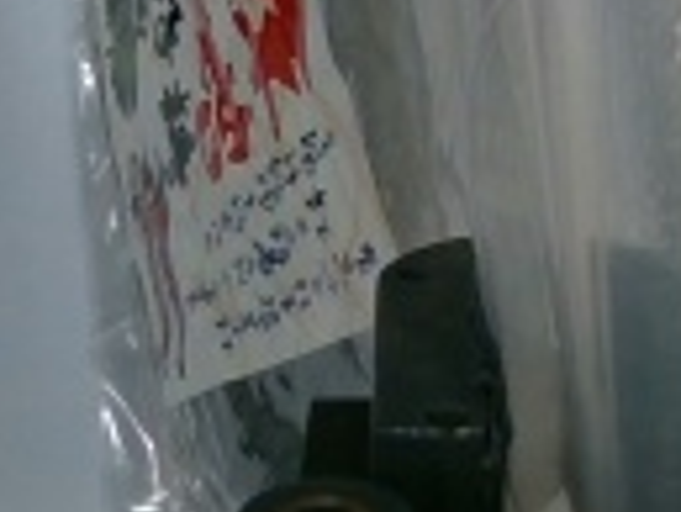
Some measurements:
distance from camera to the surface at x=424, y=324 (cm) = 9.5
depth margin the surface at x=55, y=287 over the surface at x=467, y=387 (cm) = 21.0
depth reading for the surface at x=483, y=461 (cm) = 8.3
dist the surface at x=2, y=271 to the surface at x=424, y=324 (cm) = 22.2
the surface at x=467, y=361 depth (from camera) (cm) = 9.1
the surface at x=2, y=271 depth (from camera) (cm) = 29.7
